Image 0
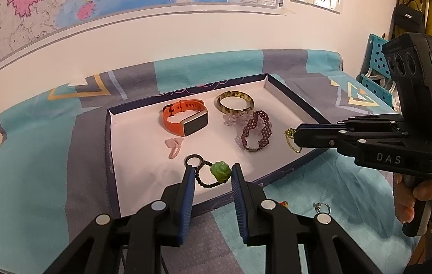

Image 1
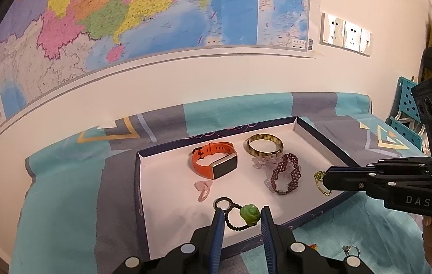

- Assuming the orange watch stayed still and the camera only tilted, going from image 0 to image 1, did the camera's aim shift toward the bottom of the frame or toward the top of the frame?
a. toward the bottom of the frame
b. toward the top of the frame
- b.
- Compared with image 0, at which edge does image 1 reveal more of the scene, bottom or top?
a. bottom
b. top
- b.
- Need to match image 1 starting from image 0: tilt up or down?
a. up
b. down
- a.
